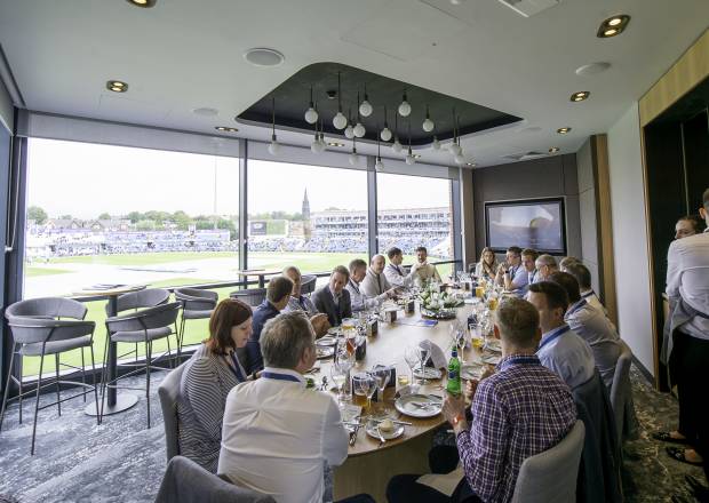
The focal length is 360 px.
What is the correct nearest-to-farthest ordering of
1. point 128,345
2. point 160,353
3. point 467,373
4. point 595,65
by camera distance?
1. point 467,373
2. point 595,65
3. point 160,353
4. point 128,345

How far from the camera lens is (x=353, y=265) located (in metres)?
4.37

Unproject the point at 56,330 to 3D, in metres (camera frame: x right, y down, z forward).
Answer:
(-2.37, 0.63, 2.90)

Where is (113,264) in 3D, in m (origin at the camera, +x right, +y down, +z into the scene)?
(-3.14, 0.17, 4.75)

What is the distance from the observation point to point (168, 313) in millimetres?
3387

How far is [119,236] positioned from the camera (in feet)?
15.5

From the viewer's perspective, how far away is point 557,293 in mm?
1928

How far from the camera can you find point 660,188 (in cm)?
373

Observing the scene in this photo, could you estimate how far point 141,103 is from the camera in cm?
372

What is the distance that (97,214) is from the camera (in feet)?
14.9

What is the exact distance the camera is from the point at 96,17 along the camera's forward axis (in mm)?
2254

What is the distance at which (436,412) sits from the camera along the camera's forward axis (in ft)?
5.33

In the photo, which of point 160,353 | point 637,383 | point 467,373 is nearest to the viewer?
point 467,373

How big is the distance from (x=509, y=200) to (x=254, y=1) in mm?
6887

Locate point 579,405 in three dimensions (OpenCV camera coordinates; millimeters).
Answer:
(882, 604, 1432)

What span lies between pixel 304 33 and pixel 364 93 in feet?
5.94

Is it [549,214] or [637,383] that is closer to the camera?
[637,383]

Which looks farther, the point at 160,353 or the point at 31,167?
the point at 160,353

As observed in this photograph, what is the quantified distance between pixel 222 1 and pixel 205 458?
95.2 inches

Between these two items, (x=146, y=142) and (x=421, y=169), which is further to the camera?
(x=421, y=169)

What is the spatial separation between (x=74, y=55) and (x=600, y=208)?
6.30 meters

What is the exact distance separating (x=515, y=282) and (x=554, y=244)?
2867mm

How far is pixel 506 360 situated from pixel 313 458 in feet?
2.54
